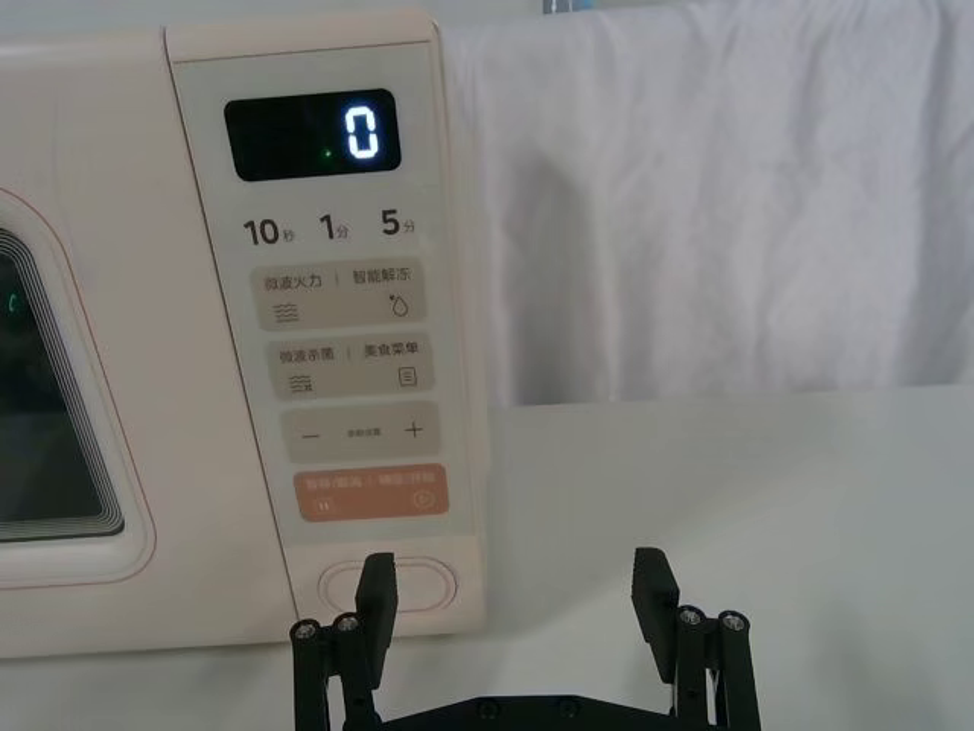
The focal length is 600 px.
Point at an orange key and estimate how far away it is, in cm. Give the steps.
Location: (369, 491)
Opposite edges: (296, 498), (448, 488)
Span in the image = √((448 − 296)² + (498 − 488)²) = 152 px
True span ≈ 6.0 cm
Distance = focal length × true span ÷ span in the image = 600 × 6.0 ÷ 152 = 23.7 cm
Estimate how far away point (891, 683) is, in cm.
24.4
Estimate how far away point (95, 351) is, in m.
0.215
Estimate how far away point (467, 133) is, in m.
0.509
